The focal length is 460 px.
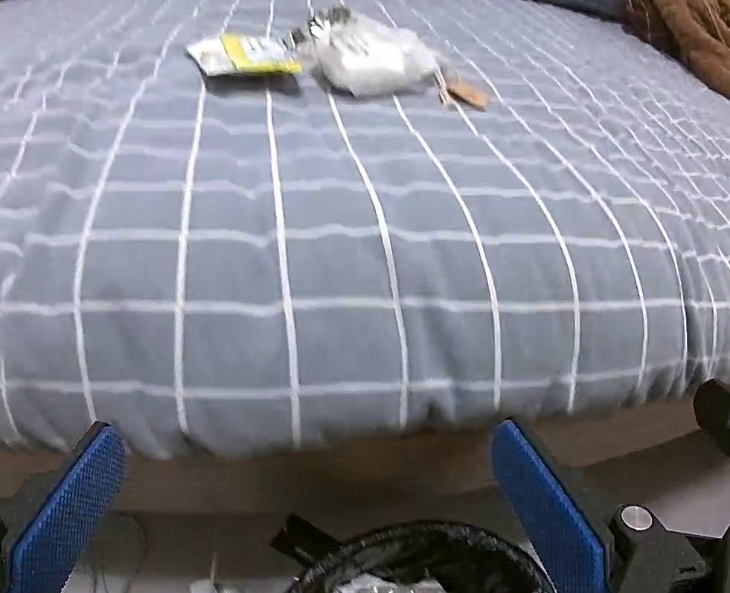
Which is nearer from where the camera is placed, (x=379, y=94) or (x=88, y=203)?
(x=88, y=203)

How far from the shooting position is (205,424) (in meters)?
0.182

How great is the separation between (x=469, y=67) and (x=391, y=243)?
0.284m

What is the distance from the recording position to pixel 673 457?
706mm

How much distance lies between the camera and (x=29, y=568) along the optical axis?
0.169 ft

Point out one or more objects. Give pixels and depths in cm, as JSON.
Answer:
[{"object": "checked sheet", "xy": [309, 260], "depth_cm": 20.3}, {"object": "crumpled white plastic bag", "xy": [373, 56], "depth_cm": 31.4}]

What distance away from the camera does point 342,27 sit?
344 millimetres

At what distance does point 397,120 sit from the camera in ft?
1.001

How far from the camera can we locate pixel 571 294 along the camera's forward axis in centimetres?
21.8

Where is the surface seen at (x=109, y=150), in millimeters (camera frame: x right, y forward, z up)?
(-148, 231, 88)

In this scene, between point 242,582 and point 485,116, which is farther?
point 242,582

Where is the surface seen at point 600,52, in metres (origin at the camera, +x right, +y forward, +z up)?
(0.393, 0.594, 0.388)

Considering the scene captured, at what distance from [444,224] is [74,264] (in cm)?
18.0

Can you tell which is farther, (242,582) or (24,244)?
(242,582)

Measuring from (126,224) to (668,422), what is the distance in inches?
19.78

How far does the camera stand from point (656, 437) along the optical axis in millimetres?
421

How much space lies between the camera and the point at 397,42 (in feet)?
1.144

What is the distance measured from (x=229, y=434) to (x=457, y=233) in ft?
0.471
